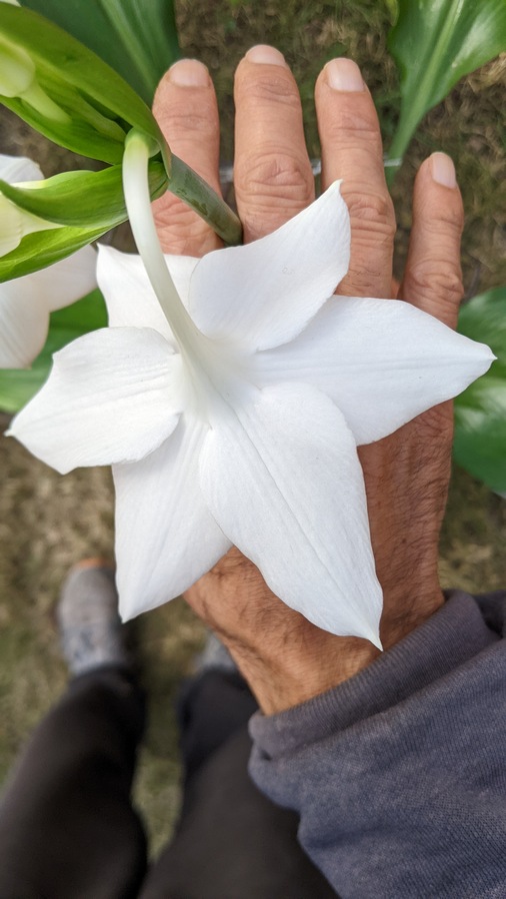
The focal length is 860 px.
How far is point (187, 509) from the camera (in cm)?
24.5
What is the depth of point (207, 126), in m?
0.344
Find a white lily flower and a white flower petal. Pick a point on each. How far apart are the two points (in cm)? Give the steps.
White lily flower: pixel (246, 411), depth ≈ 23.8 cm
White flower petal: pixel (297, 504), depth ≈ 23.0 cm
Gap across the image ≈ 2.9 cm
Depth gap = 23.8 - 23.0 = 0.8 cm
Total distance = √(gap across the image² + depth gap²) = √(2.9² + 0.8²) = 3.0 cm
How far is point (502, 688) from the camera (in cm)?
32.2
